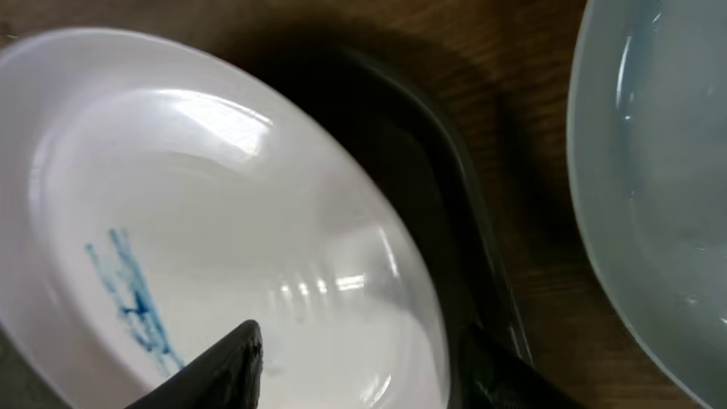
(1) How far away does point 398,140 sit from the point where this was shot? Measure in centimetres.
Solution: Measured from the camera, point 398,140 is 11.4 cm away.
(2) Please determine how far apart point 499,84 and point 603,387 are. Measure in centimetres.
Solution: A straight line from point 499,84 to point 603,387 would be 9.9 cm long.
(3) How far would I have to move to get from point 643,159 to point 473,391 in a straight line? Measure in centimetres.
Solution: distance from point 643,159 to point 473,391 is roughly 7.3 cm
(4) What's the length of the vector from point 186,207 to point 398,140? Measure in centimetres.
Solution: Measured point to point, point 186,207 and point 398,140 are 8.0 cm apart.
